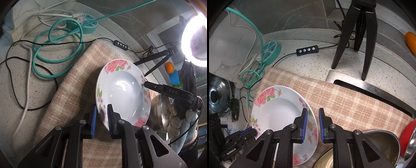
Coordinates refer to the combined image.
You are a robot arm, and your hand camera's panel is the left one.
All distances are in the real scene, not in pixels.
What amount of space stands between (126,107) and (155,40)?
0.44 metres

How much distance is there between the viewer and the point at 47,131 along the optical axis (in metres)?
0.10

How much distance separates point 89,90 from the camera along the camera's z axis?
0.502ft

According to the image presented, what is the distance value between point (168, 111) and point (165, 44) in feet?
1.29

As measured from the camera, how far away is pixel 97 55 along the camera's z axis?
0.18 m

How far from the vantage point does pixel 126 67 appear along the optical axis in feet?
0.62

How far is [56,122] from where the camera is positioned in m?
0.11

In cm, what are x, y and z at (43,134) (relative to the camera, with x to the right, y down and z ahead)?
(-10.0, 8.3, 8.8)

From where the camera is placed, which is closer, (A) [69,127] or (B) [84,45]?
(A) [69,127]

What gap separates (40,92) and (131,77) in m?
0.22

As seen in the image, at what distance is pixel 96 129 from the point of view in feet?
0.47

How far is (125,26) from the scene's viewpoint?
26.3 cm

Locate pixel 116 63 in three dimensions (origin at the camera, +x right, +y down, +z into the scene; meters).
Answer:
(0.032, -0.050, 0.168)

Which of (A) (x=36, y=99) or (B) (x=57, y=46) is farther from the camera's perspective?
(B) (x=57, y=46)

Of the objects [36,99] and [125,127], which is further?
[36,99]

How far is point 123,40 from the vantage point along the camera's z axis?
31.9 cm

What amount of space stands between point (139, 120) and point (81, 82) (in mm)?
167
